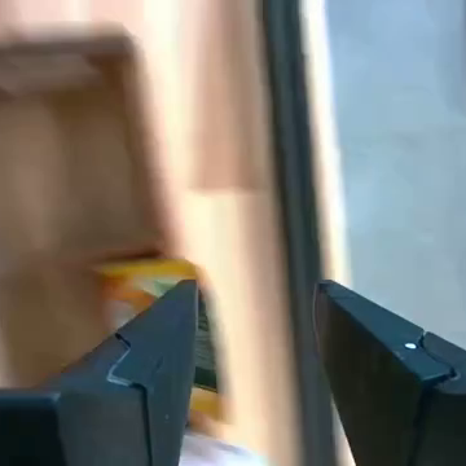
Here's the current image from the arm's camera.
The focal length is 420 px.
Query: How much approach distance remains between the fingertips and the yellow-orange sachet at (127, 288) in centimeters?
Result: Approx. 7.5 cm
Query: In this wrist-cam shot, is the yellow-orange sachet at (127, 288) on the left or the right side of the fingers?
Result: Left
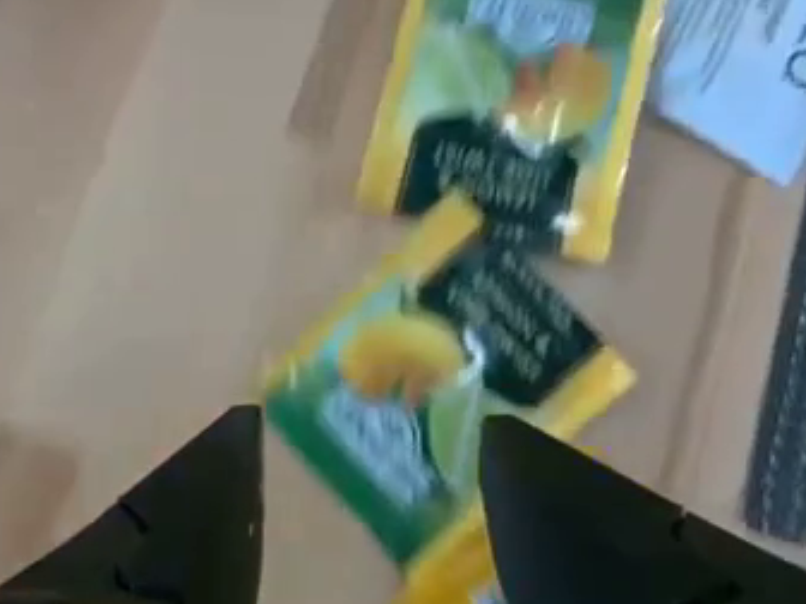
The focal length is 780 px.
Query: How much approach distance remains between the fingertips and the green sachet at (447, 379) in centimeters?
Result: Approx. 8.0 cm
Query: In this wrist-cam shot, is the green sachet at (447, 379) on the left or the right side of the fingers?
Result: Right
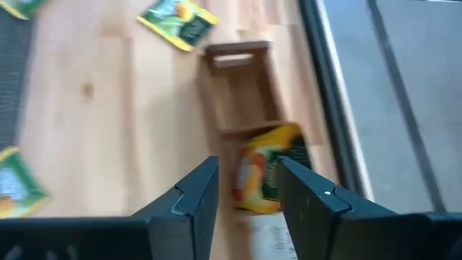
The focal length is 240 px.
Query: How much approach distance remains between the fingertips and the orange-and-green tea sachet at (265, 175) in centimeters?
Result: Approx. 8.4 cm
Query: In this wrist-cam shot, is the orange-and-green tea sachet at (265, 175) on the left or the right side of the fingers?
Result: Right
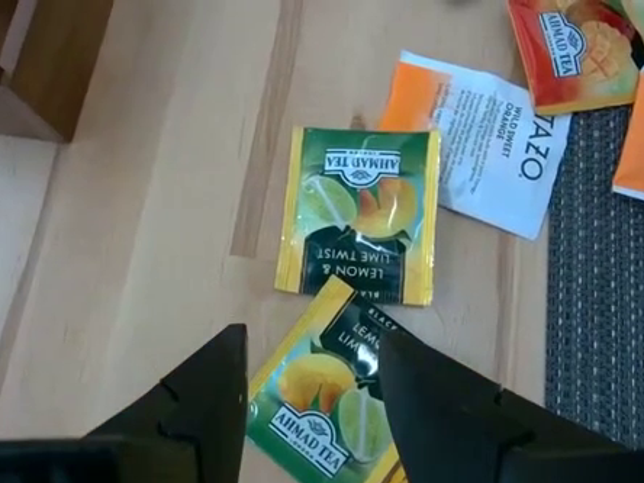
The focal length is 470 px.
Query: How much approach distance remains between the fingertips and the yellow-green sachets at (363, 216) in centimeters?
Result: Approx. 10.1 cm
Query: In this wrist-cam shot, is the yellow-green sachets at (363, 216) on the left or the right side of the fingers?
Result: Right
